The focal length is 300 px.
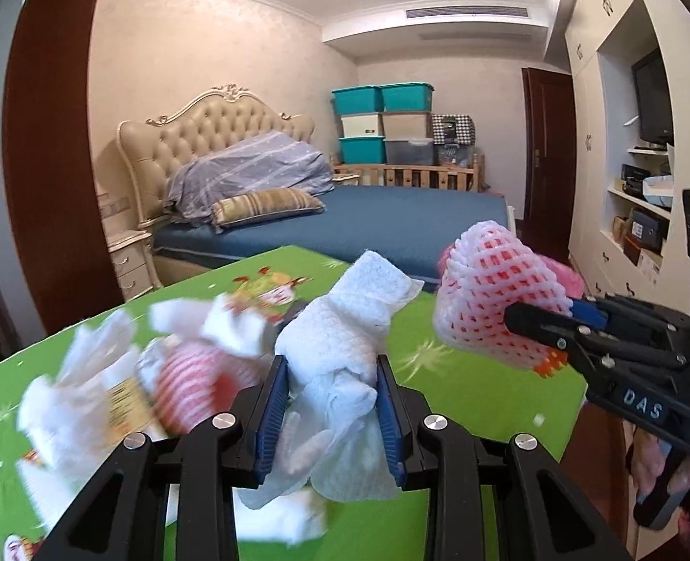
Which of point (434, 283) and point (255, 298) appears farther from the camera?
point (434, 283)

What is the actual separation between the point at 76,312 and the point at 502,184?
4.262 metres

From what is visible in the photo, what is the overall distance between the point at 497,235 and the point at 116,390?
0.298 meters

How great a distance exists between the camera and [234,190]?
1.679 m

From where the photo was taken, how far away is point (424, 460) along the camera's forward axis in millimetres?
66

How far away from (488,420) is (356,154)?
3618mm

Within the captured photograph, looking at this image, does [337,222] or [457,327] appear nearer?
[457,327]

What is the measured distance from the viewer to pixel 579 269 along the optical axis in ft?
6.345

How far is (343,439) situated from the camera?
0.094 metres

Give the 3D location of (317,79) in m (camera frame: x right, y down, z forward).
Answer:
(-0.301, -2.419, 3.041)

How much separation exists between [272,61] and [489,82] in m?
2.659

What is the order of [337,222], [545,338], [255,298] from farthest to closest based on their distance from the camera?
[337,222]
[255,298]
[545,338]

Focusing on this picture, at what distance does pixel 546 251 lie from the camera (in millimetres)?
2617

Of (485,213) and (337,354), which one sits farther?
(485,213)

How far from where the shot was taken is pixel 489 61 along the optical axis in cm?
281.2

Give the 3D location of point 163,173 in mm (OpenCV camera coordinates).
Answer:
(-1205, -733, 1664)

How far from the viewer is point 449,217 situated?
1.360m

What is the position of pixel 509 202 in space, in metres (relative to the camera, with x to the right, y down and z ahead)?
(2.196, -1.052, 3.509)

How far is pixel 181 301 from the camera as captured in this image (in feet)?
0.750

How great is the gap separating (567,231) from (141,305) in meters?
4.111

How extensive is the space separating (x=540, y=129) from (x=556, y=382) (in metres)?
3.832

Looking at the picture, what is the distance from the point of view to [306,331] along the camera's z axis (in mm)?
115

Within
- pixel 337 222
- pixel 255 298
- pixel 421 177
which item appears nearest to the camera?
pixel 255 298
